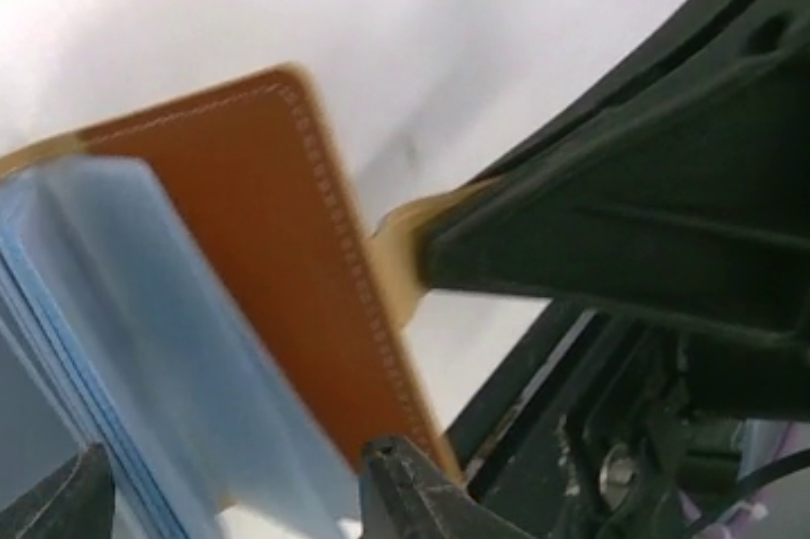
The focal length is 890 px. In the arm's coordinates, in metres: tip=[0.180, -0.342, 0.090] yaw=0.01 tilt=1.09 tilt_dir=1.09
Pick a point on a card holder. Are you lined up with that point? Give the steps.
Card holder: at (240, 154)
Where the gripper would land if lowered straight down: (186, 449)
Gap right in the picture ~ 0.018 m
Gap up in the picture ~ 0.059 m
Picture right, in the arm's axes = (cos(yaw), sin(yaw)) = (cos(0.01), sin(0.01)) = (1.000, 0.010)
Picture up, in the arm's axes = (-sin(yaw), cos(yaw)) = (-0.010, 1.000)
Move = gap right * picture right + gap up * picture up = 0.018 * (1.000, 0.010) + 0.059 * (-0.010, 1.000) = (0.017, 0.059) m
New position = tip + move = (0.180, -0.342) + (0.017, 0.059) = (0.197, -0.283) m
Distance to move = sqrt(0.017**2 + 0.059**2) = 0.061 m
Lined up (within 0.02 m)? 0.061 >= 0.02, so no
